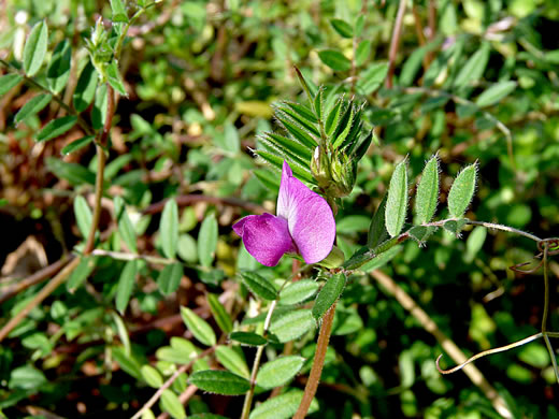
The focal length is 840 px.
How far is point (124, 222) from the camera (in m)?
0.224
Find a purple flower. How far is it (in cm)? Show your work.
Pixel: (290, 226)
Edge pixels: (245, 246), (329, 207)
Span in the image = √((329 − 245)² + (246 − 207)²) = 93 px
Real span ≈ 1.6 cm
Depth = focal length × real span ÷ span in the image = 840 × 1.6 ÷ 93 = 14.5 cm
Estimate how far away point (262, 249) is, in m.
0.143
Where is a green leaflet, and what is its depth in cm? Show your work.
Pixel: (397, 200)
Edge pixels: (392, 236), (404, 159)
Span in the image = √((404 − 392)² + (236 − 159)²) = 78 px
Real span ≈ 1.4 cm
Depth = focal length × real span ÷ span in the image = 840 × 1.4 ÷ 78 = 15.1 cm
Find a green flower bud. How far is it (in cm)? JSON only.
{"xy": [333, 172], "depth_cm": 14.7}
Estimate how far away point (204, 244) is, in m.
0.224
